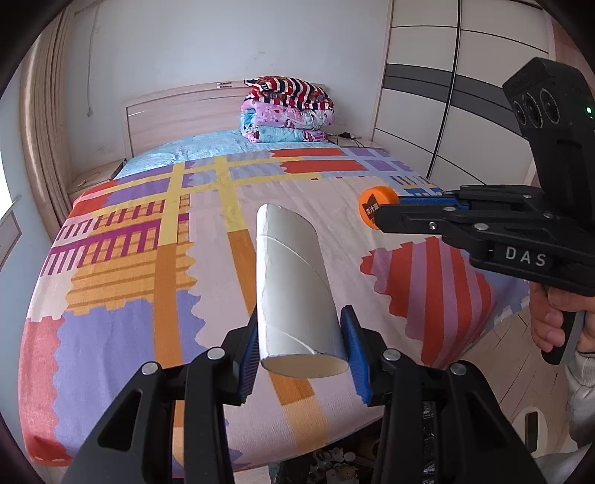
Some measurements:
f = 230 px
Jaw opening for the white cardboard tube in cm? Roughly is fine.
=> 4
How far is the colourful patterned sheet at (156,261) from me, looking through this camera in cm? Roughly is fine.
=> 21
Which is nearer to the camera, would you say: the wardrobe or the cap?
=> cap
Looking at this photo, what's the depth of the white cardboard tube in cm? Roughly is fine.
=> 10
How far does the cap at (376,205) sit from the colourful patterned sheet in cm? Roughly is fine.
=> 22
